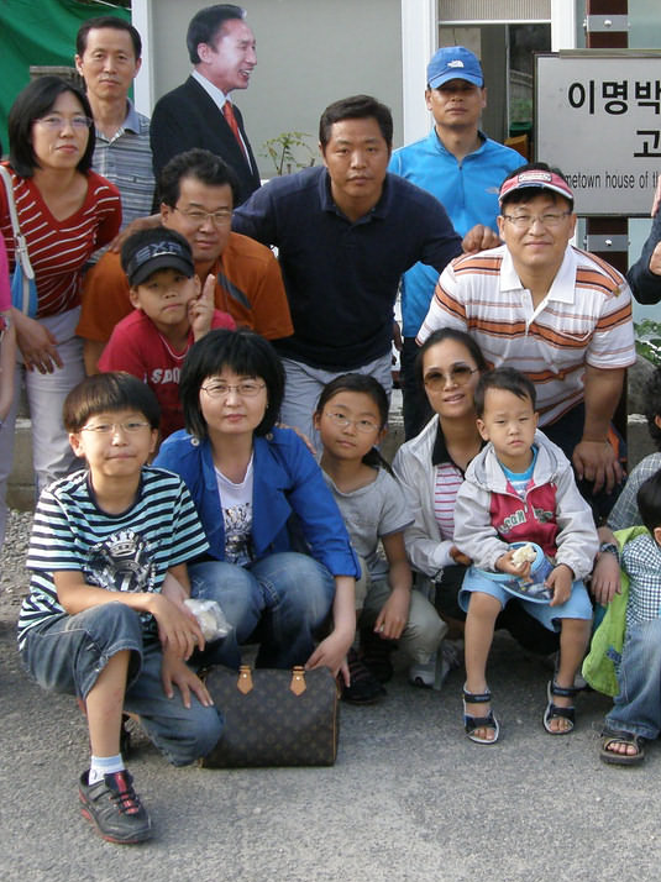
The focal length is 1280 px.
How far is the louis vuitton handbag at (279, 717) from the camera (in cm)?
313.3
